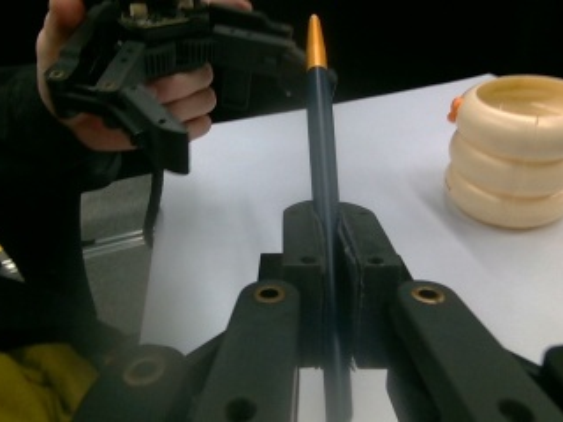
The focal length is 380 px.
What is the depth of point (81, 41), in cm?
17.6
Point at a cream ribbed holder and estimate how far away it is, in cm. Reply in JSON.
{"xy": [528, 118], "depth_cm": 26.0}
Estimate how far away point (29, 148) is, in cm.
28.6
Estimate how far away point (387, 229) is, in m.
0.333
